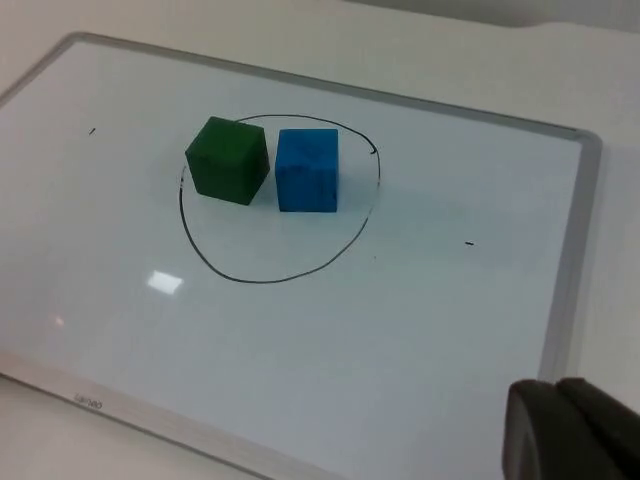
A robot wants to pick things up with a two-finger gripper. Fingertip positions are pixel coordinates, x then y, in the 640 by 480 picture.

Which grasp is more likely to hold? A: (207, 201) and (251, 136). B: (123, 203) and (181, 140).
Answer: A

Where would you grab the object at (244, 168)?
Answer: [[179, 187], [264, 187]]

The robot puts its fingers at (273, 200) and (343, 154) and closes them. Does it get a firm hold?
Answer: Yes

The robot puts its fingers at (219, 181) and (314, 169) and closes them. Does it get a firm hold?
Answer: No

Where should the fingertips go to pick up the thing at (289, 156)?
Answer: [[266, 176], [349, 176]]

